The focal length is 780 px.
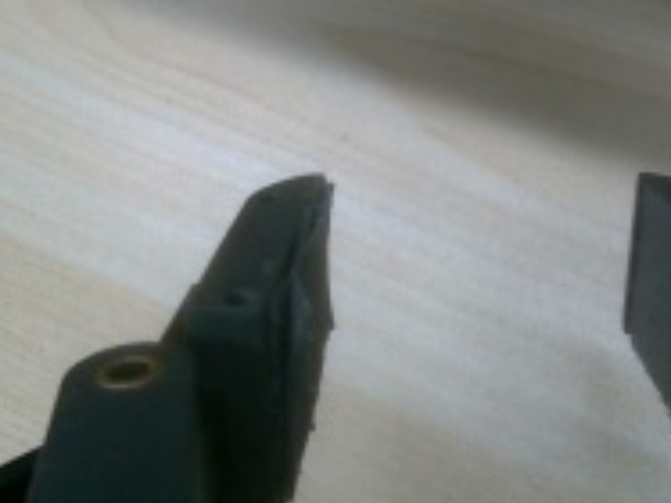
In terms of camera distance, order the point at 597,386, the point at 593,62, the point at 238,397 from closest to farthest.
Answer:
the point at 238,397, the point at 597,386, the point at 593,62

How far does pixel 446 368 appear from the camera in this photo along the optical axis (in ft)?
0.463

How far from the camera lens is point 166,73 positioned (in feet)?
0.582

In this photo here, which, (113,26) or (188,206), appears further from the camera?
(113,26)

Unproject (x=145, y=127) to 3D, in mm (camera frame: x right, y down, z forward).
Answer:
(-41, -27, 173)

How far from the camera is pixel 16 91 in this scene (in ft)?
0.605

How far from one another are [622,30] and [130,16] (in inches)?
4.44

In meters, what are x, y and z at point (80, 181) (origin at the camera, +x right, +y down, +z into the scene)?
(-0.054, -0.015, 0.172)

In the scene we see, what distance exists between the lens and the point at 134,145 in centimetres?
17.2

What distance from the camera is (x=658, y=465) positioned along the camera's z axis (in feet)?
0.420

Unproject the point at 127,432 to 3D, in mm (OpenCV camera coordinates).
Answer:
(-16, 14, 63)

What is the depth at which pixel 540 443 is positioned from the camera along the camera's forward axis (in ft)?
0.438

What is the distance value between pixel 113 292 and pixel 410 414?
64 mm

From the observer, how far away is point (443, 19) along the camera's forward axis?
6.54 inches

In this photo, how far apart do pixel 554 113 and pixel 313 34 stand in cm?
5.7

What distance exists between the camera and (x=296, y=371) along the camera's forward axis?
0.081 metres

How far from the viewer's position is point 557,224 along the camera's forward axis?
14.5 cm

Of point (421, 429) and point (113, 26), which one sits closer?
point (421, 429)

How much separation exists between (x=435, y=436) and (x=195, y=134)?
81 millimetres

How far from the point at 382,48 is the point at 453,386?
0.243 feet

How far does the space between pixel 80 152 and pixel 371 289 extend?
7.3 centimetres

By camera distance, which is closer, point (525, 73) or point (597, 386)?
point (597, 386)

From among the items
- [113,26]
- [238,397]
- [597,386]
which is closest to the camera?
[238,397]
